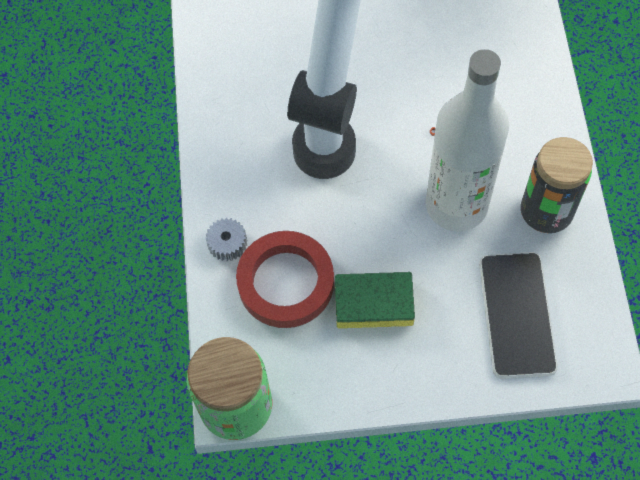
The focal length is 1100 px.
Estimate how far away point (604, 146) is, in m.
2.388
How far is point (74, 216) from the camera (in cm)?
235.0
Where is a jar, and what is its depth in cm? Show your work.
Pixel: (556, 184)
Opposite edges: (529, 176), (583, 194)
Apparent size = √((583 − 529)² + (194 − 176)²) = 57 px
Physical size ≈ 6.2 cm
Distance from the camera = focal length × physical size / apparent size = 1100 × 6.2 / 57 = 119.6 cm
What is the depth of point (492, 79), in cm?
104.8
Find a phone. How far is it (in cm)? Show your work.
Pixel: (517, 316)
Opposite edges: (510, 253), (526, 377)
Apparent size = √((526 − 510)² + (377 − 253)²) = 125 px
Physical size ≈ 15.0 cm
Distance from the camera = focal length × physical size / apparent size = 1100 × 15.0 / 125 = 132.0 cm
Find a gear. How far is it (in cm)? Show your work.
Pixel: (223, 233)
Opposite edges: (226, 218), (226, 261)
Apparent size = 261 − 218 = 43 px
Physical size ≈ 5.1 cm
Distance from the camera = focal length × physical size / apparent size = 1100 × 5.1 / 43 = 130.5 cm
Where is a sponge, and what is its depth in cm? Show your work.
Pixel: (374, 300)
Opposite edges: (336, 301), (413, 298)
Apparent size = √((413 − 336)² + (301 − 298)²) = 77 px
Physical size ≈ 8.7 cm
Distance from the camera = focal length × physical size / apparent size = 1100 × 8.7 / 77 = 124.3 cm
